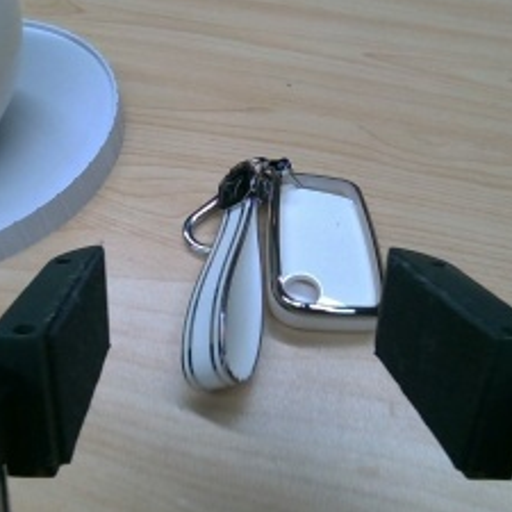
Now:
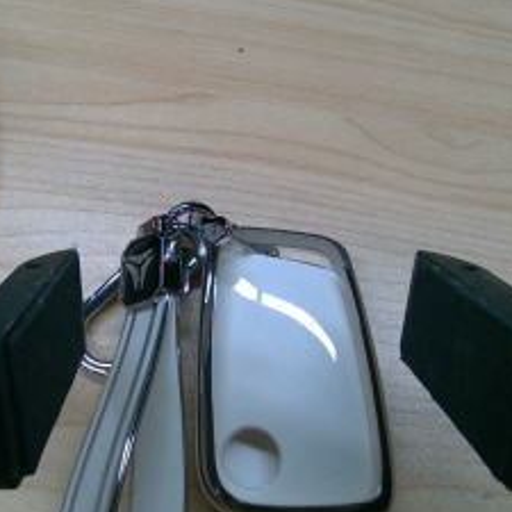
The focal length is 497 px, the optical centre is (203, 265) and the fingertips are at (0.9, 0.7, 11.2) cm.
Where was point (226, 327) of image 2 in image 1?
[286, 224]
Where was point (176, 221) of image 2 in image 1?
[255, 164]
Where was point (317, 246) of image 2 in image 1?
[342, 186]
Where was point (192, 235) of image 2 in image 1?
[265, 171]
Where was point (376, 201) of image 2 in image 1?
[378, 172]
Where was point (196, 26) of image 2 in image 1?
[259, 69]
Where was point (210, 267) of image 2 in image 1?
[276, 191]
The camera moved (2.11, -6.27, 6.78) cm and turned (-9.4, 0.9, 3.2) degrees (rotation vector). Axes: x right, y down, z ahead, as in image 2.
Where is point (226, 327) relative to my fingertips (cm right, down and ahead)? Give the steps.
Match in image 1: (286, 224)
Lens distortion: small
Without the rotation = (286, 224) rotated by (9.4, -0.9, -3.2) degrees = (275, 136)
Shift in y = 136 − 327 = -191 px
Pixels from centre = 136 − 265 = -129 px
Depth = (focal length × move down − pixels from centre × move ahead) ÷ shift = (497 × (-6.27) − (-129) × 6.78) ÷ (-191) = (-3116.19 − (-874.62)) ÷ (-191) = -2241.57 ÷ (-191) = 11.7 cm
Right of the camera = (x − centre x) × depth ÷ focal length = (226 − 203) × 11.7 ÷ 497 = 0.5 cm
Down from the camera = (y − centre y) × depth ÷ focal length = (327 − 265) × 11.7 ÷ 497 = 1.5 cm
Offset = (right, down, depth) − fingertips = (0.5, 1.5, 11.7) − (0.9, 0.7, 11.2) = (-0.4, 0.8, 0.5) cm
Would closing now pinch that exact spot? yes
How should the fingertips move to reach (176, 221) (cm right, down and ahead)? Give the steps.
Match in image 1: (255, 164)
Lens distortion: small
Without the rotation = (255, 164) rotated by (9.4, -0.9, -3.2) degrees = (241, 73)
Shift in y = 73 − 221 = -148 px
Pixels from centre = 73 − 265 = -192 px
Depth = (focal length × move down − pixels from centre × move ahead) ÷ shift = (497 × (-6.27) − (-192) × 6.78) ÷ (-148) = (-3116.19 − (-1301.76)) ÷ (-148) = -1814.43 ÷ (-148) = 12.3 cm
Right of the camera = (x − centre x) × depth ÷ focal length = (176 − 203) × 12.3 ÷ 497 = -0.7 cm
Down from the camera = (y − centre y) × depth ÷ focal length = (221 − 265) × 12.3 ÷ 497 = -1.1 cm
Offset = (right, down, depth) − fingertips = (-0.7, -1.1, 12.3) − (0.9, 0.7, 11.2) = (-1.6, -1.8, 1.1) cm
Would closing now pinch that exact spot? no
